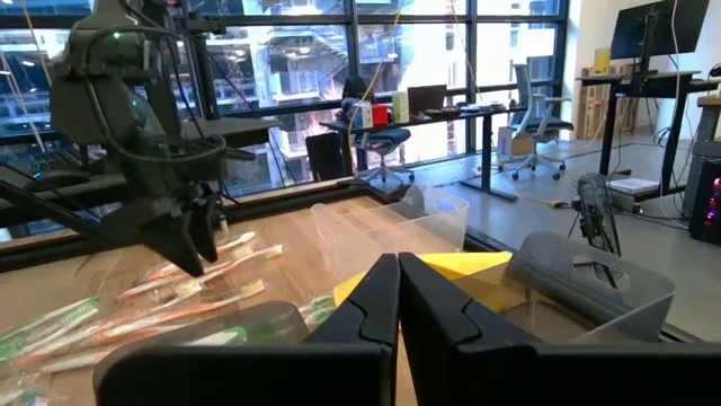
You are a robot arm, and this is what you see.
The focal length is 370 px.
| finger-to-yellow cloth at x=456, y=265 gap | 33.4 cm |
